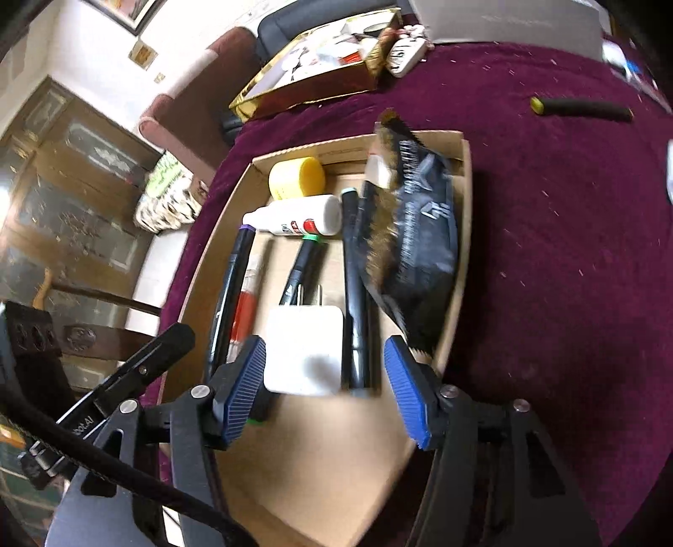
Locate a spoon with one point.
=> Spoon not visible
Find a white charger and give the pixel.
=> <304, 349>
